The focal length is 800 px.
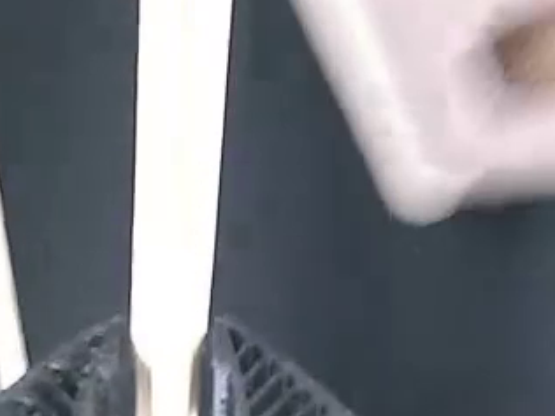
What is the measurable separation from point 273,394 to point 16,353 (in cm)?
14.9

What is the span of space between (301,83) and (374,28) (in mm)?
34

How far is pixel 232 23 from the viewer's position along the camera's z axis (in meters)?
0.273

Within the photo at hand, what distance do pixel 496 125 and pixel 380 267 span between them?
0.068 meters

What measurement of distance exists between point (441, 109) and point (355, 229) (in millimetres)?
54

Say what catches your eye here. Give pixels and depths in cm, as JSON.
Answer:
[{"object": "basket", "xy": [538, 23], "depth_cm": 30.5}]

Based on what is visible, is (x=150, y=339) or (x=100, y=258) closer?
(x=150, y=339)

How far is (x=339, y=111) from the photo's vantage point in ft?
0.927

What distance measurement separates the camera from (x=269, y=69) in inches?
10.86

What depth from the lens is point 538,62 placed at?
304mm

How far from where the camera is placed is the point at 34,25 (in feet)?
0.807

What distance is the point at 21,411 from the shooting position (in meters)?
0.104

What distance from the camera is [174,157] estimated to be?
125mm

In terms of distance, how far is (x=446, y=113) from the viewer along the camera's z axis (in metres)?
0.294

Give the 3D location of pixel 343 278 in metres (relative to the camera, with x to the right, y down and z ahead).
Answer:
(0.023, 0.025, 0.280)

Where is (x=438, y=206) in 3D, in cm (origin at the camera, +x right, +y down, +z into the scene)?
(5.8, 0.0, 29.3)

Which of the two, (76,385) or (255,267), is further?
(255,267)
